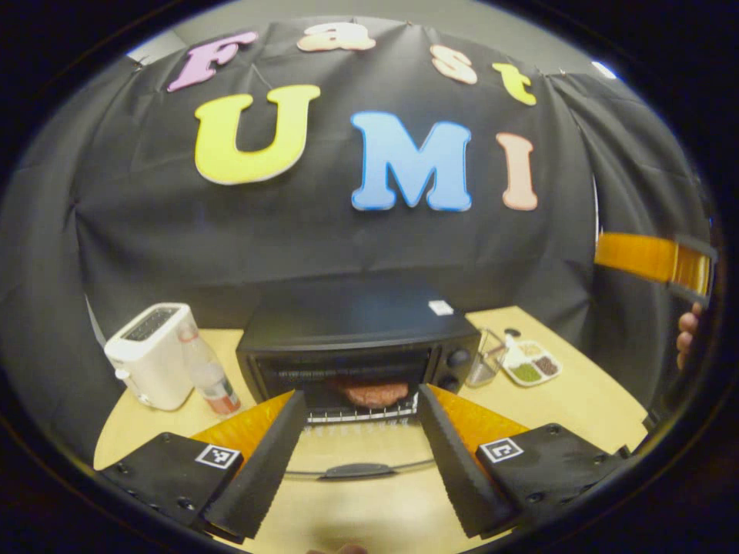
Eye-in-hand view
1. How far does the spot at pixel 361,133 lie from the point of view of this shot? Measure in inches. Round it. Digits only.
21
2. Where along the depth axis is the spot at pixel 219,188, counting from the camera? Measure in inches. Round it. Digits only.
20
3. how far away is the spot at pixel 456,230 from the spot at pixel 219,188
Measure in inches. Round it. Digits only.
26
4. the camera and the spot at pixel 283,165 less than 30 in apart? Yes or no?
yes
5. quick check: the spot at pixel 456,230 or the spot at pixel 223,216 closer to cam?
spot at pixel 223,216
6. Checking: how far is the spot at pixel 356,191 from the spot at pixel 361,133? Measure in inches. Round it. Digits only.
7
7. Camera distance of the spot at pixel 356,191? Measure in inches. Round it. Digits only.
23
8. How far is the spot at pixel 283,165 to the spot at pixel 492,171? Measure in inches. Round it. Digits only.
23
